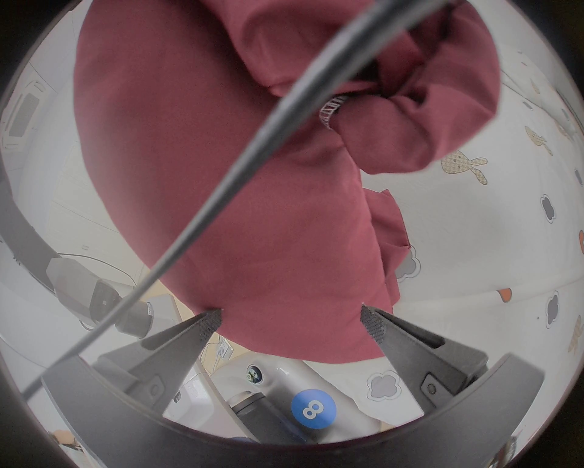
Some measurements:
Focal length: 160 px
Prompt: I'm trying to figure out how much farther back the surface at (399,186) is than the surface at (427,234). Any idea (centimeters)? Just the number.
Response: 4.1

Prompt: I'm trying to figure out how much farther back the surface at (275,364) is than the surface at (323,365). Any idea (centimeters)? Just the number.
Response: 13.3

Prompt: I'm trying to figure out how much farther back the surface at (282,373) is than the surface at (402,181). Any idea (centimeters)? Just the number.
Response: 8.8

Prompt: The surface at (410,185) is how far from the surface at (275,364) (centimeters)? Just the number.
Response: 43.7

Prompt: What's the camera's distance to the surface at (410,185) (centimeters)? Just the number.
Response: 18.5

